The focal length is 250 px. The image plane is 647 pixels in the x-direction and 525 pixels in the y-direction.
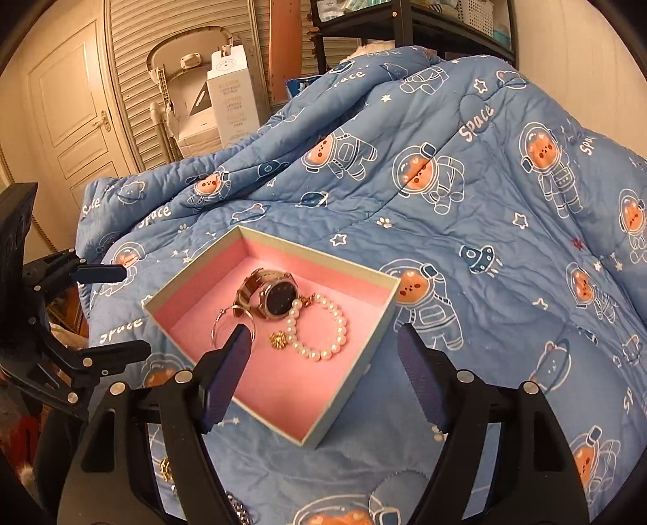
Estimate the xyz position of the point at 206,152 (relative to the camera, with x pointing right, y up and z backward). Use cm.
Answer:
(-59.9, 55.6, -109.7)

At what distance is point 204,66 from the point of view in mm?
931

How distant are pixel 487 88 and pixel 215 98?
0.610 metres

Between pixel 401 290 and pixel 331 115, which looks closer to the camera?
pixel 401 290

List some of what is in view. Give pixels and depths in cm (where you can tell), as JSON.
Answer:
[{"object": "blue astronaut-bear quilt", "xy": [464, 194], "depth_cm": 29.1}, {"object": "door", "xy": [77, 120]}, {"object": "white carton", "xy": [234, 93], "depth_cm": 50.7}, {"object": "watch", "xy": [279, 301], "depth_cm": 23.4}, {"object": "silver chain", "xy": [239, 511]}, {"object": "thin metal hoop", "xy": [220, 323]}]

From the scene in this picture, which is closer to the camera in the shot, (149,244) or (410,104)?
(410,104)

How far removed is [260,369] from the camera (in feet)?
0.664

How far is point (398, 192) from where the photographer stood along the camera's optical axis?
1.093 feet

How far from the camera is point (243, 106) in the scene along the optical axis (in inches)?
21.17

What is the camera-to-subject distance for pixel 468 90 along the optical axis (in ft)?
0.784

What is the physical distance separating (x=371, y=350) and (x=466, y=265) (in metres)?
0.169

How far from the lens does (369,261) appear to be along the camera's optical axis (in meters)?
0.287

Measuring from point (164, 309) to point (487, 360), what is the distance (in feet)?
1.065

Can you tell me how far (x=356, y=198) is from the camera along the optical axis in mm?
362

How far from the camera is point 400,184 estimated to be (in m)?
0.326

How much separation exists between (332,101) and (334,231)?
222 mm

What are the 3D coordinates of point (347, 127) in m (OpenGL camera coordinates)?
(0.035, 0.192, -0.320)

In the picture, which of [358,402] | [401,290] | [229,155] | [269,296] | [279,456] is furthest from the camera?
[229,155]
